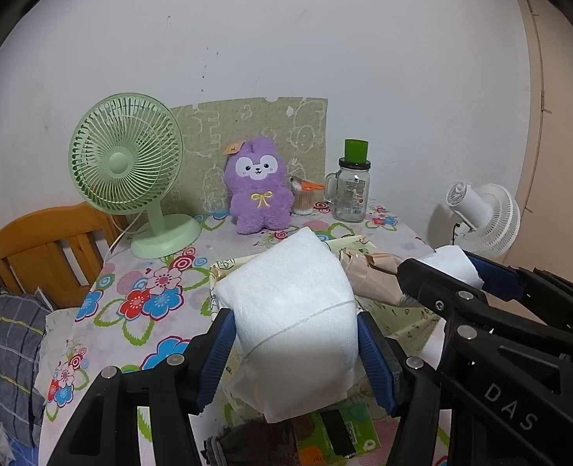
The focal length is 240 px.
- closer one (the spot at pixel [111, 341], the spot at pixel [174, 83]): the spot at pixel [111, 341]
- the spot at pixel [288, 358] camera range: 94 millimeters
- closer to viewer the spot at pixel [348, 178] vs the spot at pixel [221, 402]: the spot at pixel [221, 402]
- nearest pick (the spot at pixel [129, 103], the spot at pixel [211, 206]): the spot at pixel [129, 103]
